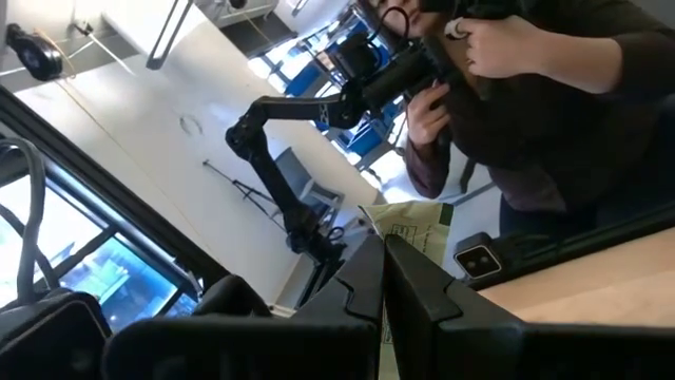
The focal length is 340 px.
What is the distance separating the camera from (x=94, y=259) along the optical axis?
289.3 centimetres

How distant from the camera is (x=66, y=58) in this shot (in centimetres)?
299.2

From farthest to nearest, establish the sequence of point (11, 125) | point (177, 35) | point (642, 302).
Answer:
point (177, 35) → point (11, 125) → point (642, 302)

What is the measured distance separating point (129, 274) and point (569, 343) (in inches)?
141.08

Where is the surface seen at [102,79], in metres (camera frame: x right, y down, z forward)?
(-2.188, -1.042, 3.108)

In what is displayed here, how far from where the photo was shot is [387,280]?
0.089 metres

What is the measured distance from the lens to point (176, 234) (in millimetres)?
677

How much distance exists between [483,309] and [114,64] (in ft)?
13.115

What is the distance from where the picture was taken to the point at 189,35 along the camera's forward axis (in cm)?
359.3

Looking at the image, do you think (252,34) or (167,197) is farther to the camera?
(252,34)

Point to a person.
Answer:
(548,95)

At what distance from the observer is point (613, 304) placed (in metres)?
0.301

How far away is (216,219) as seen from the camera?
10.717 feet

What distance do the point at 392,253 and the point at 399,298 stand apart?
1.3 centimetres

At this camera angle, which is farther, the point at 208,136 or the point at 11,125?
the point at 208,136

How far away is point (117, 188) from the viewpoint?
0.660m

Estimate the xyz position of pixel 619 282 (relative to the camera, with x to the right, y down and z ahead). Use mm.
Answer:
(258, 83, 311)

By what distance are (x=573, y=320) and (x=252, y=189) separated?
3.351 metres
